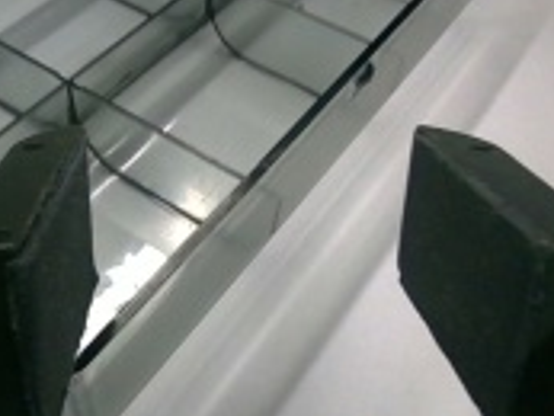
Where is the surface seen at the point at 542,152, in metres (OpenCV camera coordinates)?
(0.073, -0.016, 0.203)

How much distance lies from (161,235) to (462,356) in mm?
101

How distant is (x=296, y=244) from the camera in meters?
0.173

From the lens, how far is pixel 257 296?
6.41 inches

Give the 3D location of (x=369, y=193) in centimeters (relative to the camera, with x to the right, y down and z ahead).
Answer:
(2.4, -0.4, 18.6)

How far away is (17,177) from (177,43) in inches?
5.27

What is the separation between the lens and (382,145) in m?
0.198

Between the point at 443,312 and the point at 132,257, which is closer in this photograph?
the point at 443,312

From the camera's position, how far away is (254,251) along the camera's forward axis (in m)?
0.158

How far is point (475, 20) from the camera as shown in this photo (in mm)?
241

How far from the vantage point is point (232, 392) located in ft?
0.483

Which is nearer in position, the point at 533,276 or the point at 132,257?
the point at 533,276

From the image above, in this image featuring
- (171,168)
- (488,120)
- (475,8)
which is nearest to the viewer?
(171,168)

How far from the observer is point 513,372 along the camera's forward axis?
7.2 cm

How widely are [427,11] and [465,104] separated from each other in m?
0.044

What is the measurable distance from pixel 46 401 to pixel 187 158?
0.119 metres

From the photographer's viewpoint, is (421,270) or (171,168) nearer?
(421,270)

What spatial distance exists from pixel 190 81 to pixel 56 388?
14.0 cm

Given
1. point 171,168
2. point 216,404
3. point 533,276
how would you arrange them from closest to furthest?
point 533,276 → point 216,404 → point 171,168

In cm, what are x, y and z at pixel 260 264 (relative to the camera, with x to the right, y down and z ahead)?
(-0.4, 1.4, 16.8)

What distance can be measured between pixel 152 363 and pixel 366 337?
0.052 metres

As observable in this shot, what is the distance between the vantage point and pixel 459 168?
82 millimetres

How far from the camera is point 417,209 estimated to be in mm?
90
